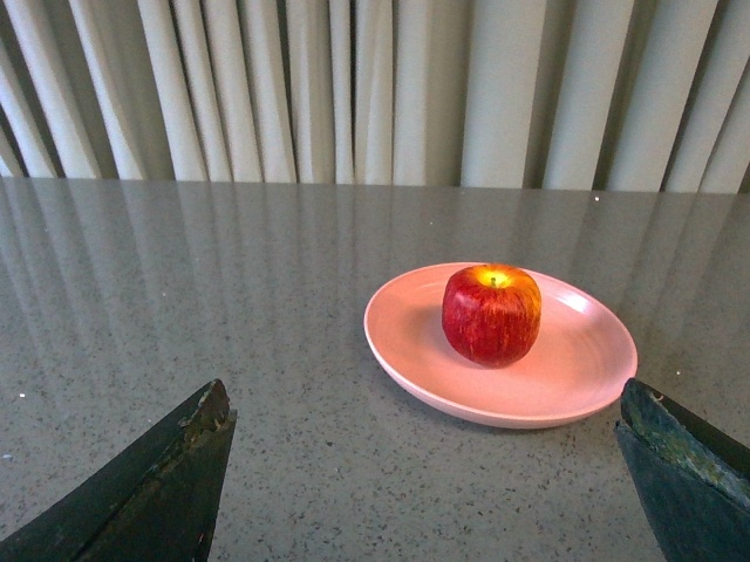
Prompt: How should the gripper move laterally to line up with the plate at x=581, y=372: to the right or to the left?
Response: right

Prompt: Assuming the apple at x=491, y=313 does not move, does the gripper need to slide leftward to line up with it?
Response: nope

